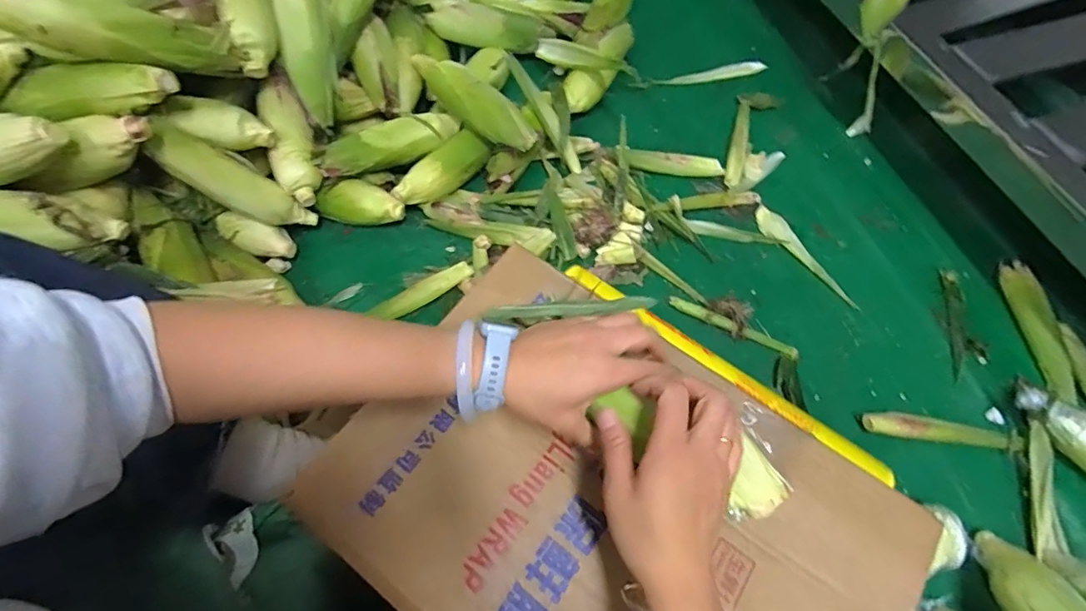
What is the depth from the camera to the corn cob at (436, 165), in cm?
74.6
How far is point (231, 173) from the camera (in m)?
0.619
